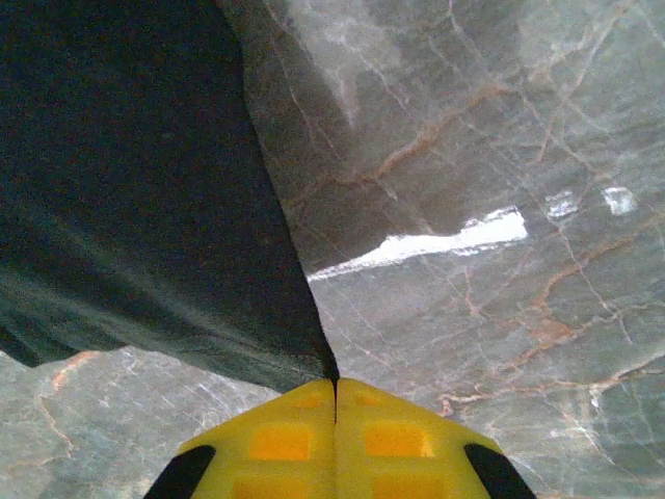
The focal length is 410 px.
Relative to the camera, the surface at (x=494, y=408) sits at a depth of 14.3 cm.
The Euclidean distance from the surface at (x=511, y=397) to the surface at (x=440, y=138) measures 9.4 cm.
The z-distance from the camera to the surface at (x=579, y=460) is 14.7 cm.
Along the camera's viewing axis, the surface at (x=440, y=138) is 9.9 cm out.
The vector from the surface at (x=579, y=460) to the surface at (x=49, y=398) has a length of 25.3 cm.
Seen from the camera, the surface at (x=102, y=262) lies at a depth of 11.9 cm.
